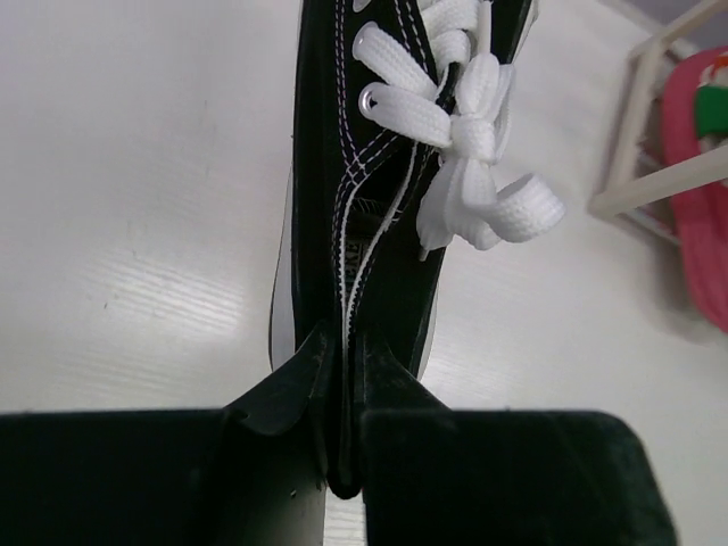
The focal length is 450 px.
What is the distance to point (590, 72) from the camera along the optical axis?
0.42m

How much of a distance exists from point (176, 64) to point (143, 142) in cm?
6.0

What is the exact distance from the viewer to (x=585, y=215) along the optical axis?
1.282 feet

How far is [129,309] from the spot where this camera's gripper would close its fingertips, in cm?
18.2

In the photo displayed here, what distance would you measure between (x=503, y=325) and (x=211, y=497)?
337 mm

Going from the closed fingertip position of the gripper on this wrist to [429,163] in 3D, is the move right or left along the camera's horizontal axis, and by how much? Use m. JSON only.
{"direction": "right", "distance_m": 0.023}

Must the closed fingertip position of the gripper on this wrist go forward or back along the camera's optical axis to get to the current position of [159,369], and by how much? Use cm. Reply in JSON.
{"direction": "forward", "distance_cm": 11.9}

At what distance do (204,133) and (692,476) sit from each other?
0.49 meters

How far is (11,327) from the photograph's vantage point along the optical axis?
0.25m

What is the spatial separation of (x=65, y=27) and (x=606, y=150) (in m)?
0.43

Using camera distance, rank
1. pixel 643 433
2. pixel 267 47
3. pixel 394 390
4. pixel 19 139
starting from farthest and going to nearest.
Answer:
pixel 643 433, pixel 267 47, pixel 19 139, pixel 394 390

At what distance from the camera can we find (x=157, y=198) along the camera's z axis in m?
0.28

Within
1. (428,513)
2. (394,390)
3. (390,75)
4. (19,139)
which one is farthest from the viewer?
(19,139)

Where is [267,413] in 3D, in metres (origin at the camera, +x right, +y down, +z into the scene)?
(-0.016, 0.022, 0.073)

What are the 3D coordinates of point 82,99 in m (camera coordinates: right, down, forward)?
(-0.178, -0.112, 0.275)

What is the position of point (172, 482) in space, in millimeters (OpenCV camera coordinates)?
(-14, 14, 31)

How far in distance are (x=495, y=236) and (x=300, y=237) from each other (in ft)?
0.19

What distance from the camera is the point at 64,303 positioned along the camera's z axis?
10.12 inches

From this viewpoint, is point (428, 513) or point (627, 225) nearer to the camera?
point (428, 513)

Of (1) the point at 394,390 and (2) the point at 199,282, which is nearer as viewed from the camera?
(1) the point at 394,390

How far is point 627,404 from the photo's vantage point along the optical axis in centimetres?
37.8

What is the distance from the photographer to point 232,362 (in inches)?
11.15

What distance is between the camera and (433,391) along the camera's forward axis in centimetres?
32.4

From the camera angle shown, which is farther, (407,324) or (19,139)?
(19,139)

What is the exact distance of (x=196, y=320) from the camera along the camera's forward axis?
279 millimetres

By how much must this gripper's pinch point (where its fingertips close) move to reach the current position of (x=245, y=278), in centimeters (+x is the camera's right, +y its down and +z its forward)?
(-7.4, -1.7, 14.3)

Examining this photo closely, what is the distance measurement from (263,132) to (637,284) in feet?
1.14
